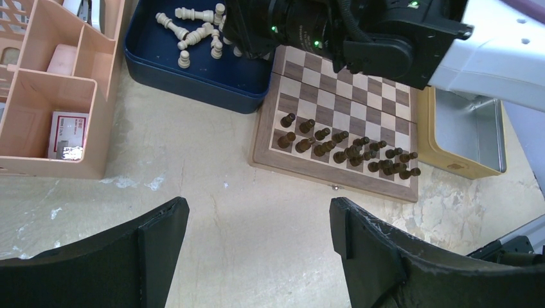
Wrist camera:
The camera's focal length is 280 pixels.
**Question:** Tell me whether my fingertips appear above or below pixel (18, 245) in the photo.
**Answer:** Above

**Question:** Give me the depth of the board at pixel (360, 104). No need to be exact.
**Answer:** 18 in

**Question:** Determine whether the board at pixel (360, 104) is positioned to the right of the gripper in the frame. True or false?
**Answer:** True

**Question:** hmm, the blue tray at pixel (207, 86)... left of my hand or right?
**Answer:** Left

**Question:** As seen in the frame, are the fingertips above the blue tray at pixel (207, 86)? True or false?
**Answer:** False

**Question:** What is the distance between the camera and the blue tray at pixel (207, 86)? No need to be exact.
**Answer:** 14 in

